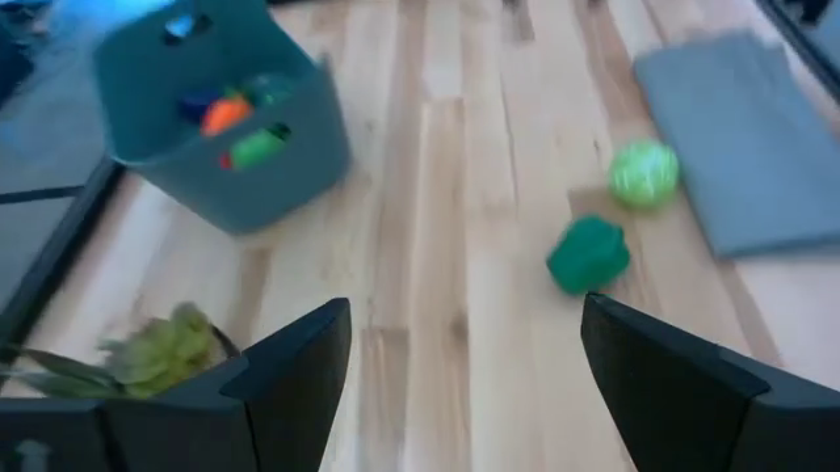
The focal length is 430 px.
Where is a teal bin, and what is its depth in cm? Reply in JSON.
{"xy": [152, 64], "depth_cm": 48.0}
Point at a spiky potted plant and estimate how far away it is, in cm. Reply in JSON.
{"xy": [179, 345], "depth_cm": 26.0}
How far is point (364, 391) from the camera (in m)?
0.30
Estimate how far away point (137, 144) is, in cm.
38.9
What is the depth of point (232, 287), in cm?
37.6
